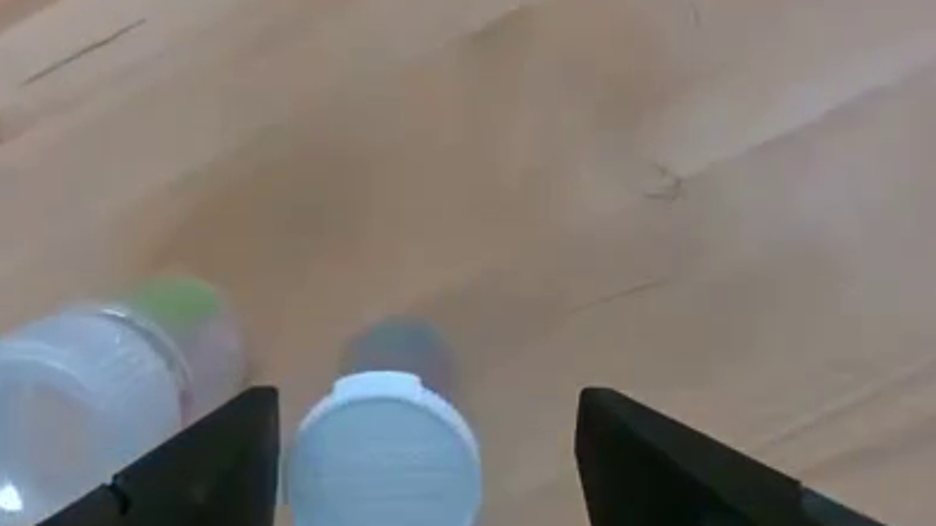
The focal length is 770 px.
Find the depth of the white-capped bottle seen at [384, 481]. The depth is 105 mm.
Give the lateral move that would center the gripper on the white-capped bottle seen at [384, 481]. Maybe 8 mm left.
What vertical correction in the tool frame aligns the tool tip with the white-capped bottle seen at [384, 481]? Estimate: 5 mm down.
